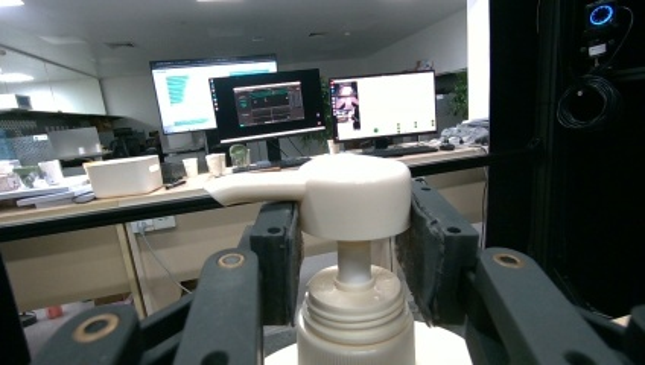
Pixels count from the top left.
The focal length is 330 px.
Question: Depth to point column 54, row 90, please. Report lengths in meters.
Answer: 4.918m.

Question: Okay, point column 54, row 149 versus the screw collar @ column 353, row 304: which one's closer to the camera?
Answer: The screw collar @ column 353, row 304.

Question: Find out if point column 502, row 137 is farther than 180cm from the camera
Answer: No.

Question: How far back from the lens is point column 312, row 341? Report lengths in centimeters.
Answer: 9.1cm.

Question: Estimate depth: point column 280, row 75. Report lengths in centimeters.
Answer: 175.1cm.

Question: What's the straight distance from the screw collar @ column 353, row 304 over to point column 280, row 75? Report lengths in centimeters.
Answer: 178.3cm.

